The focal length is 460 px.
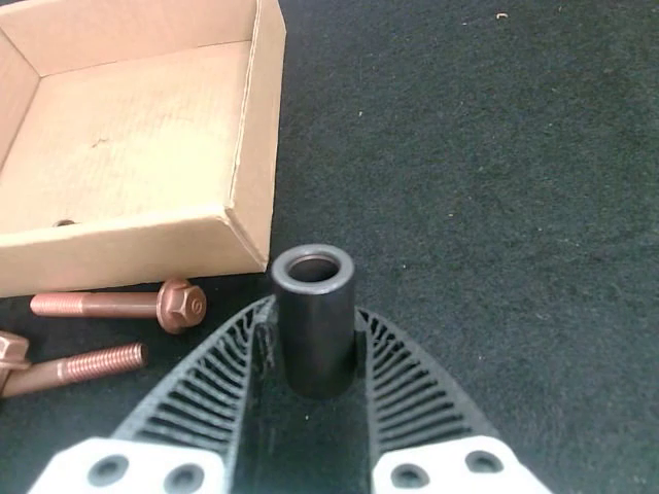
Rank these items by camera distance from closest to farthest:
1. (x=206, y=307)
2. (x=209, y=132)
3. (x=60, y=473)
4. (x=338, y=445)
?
1. (x=60, y=473)
2. (x=338, y=445)
3. (x=206, y=307)
4. (x=209, y=132)

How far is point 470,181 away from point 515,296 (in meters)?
0.051

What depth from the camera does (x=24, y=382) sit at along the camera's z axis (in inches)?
6.71

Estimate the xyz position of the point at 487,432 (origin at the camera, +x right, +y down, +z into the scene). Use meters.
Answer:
(0.026, 0.033, 0.083)

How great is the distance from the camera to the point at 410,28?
0.767 feet

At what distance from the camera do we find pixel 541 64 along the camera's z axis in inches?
8.09

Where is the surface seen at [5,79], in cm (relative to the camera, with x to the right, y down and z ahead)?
(-17.8, -8.9, 24.5)

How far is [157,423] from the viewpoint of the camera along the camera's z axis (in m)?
0.083

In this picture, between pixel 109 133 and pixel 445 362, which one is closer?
pixel 445 362

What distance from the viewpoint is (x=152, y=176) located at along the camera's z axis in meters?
0.216

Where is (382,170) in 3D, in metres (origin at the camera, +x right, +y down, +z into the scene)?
(0.017, -0.032, 0.194)

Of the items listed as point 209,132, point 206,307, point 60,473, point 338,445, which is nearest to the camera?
point 60,473

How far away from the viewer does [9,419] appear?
0.171 m

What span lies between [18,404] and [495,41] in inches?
9.90

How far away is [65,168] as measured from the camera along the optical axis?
0.754 ft

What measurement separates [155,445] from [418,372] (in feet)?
0.174

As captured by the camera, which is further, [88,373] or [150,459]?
[88,373]

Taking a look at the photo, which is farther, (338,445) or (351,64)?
(351,64)

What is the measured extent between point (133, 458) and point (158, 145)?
18.3 cm

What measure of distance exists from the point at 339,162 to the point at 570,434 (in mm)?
131

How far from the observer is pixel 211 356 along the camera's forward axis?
4.02 inches

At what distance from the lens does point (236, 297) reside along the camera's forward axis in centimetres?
17.8

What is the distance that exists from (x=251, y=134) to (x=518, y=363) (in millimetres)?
124
